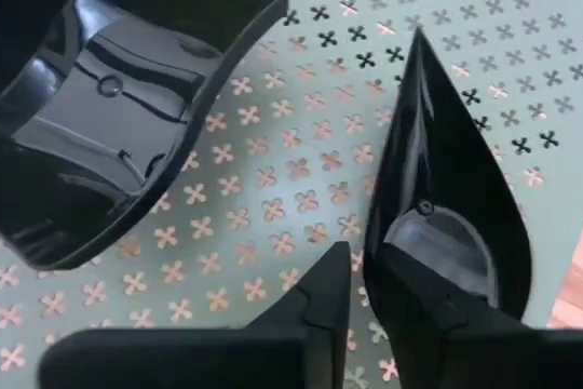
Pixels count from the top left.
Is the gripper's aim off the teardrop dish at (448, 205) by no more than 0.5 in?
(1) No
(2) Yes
1
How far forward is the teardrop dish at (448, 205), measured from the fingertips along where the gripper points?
7 mm
